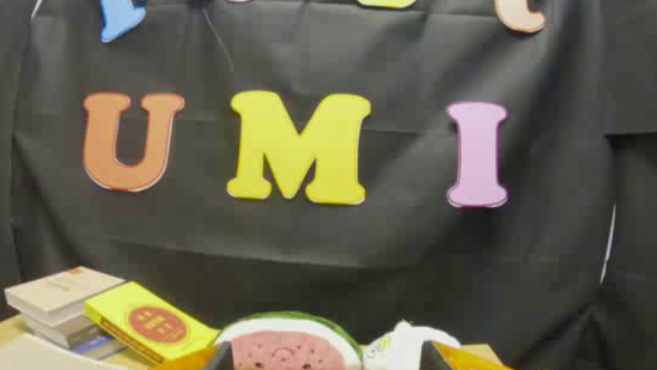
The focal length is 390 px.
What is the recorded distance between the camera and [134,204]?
0.967 metres

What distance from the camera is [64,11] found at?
94.4 cm

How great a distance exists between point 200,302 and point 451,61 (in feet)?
3.260

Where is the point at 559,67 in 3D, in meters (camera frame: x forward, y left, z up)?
(0.908, -0.657, 0.380)

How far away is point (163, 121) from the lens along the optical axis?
973 mm

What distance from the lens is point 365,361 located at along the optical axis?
68.3 cm

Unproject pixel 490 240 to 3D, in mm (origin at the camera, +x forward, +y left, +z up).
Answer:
(944, -423, -169)

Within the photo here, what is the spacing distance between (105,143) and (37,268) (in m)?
0.534

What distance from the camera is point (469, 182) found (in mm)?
936

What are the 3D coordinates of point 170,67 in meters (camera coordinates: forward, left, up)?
(0.969, 0.445, 0.372)

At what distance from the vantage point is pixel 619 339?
0.724 m

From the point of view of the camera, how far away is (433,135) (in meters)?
0.942

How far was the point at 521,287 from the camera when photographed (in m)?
0.933

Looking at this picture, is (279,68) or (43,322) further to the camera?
(279,68)

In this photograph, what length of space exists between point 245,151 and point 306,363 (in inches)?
23.59

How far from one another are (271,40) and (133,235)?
71.4 cm

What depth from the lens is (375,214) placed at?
950 millimetres

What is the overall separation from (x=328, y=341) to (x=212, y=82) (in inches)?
30.71

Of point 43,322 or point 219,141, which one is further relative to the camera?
point 219,141

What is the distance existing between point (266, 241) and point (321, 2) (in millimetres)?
745
